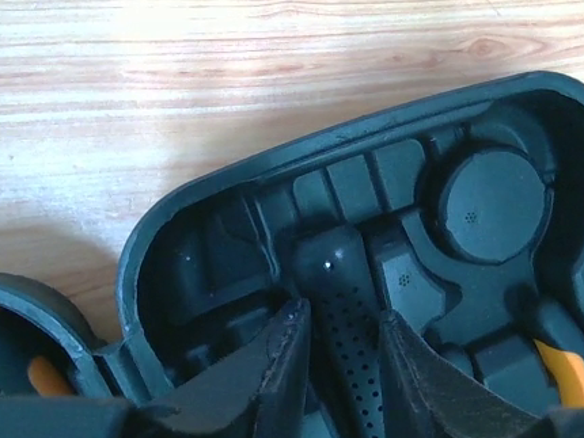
Check: the surface at x=220, y=205 nearer than 0.1 m to camera? No
Check: the surface at x=45, y=277 nearer than 0.08 m to camera? No
Check: the surface at x=133, y=67 nearer than 0.22 m to camera? Yes
Check: the surface at x=19, y=122 nearer than 0.3 m to camera? Yes
Check: the surface at x=232, y=152 nearer than 0.3 m to camera? Yes
